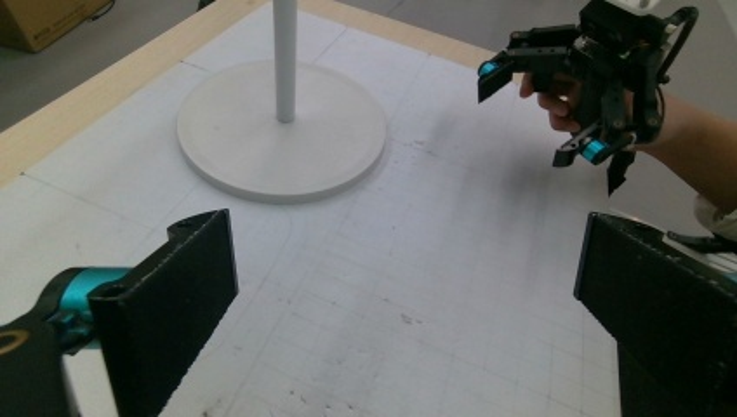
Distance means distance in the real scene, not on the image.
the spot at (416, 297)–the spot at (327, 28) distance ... 41.0 centimetres.
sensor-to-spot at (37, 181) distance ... 30.8 centimetres.
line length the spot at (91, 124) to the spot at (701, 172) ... 59.7 centimetres.
